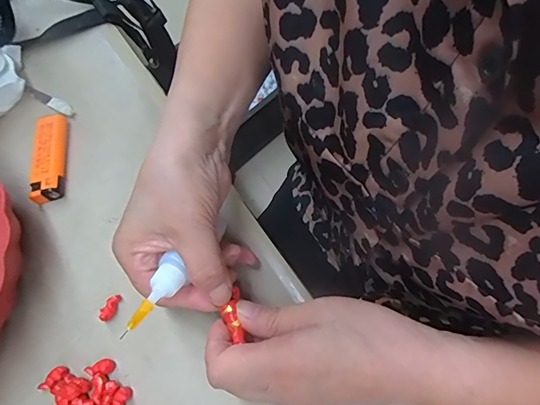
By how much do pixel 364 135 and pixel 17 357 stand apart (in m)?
0.266

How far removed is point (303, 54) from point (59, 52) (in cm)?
30.3

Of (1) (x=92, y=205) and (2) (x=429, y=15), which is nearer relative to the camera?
(2) (x=429, y=15)

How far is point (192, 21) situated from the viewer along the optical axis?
1.000 ft

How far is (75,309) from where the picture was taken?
11.46 inches

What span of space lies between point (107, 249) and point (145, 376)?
0.097 m

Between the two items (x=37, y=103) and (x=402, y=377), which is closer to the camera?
(x=402, y=377)

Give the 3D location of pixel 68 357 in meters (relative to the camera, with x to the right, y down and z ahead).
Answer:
(-0.134, 0.103, 0.281)

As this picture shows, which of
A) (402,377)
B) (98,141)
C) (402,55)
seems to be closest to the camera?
(402,55)

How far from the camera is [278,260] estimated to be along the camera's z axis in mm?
296

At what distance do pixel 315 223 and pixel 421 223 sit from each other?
23.1 cm

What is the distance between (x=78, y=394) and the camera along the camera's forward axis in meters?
0.262

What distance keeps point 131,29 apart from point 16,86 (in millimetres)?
132

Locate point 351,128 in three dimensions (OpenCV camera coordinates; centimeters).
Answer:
(4.3, -3.8, 20.5)

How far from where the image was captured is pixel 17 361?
280 mm

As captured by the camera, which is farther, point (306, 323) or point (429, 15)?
point (306, 323)

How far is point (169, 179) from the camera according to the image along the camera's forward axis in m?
0.240

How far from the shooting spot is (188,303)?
0.252 m

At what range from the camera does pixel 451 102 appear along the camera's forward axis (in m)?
0.162

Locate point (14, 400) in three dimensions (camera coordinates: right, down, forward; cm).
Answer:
(-16.3, 12.7, 27.2)

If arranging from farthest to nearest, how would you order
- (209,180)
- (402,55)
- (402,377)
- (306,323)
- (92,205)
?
(92,205), (209,180), (306,323), (402,377), (402,55)

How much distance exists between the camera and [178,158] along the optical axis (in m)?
0.244

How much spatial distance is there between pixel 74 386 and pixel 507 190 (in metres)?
0.270
